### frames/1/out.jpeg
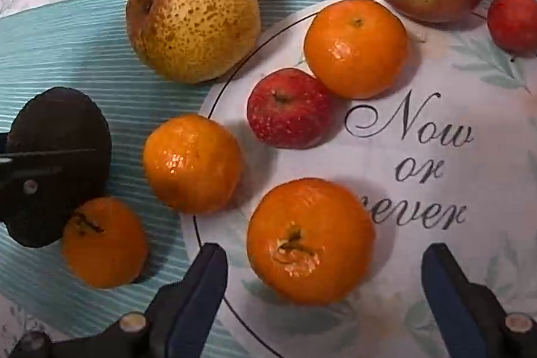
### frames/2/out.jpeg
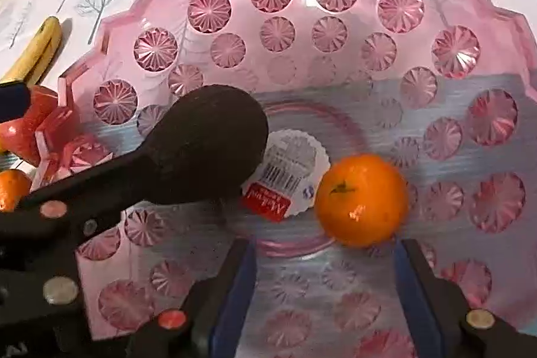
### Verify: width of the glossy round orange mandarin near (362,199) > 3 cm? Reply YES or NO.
YES

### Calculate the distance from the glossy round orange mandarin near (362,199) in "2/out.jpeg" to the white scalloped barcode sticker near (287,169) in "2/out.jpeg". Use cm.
Close to 6.4 cm.

